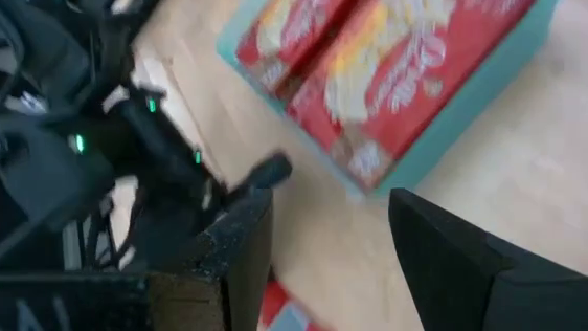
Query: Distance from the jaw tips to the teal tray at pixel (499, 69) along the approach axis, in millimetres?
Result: 127 millimetres.
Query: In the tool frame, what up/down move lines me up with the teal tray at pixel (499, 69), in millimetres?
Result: 25 millimetres up.
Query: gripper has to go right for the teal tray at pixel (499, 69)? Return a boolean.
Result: True
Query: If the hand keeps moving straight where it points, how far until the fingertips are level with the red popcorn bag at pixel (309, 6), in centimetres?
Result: 23.7 centimetres.
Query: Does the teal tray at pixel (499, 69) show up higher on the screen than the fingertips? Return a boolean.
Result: True.
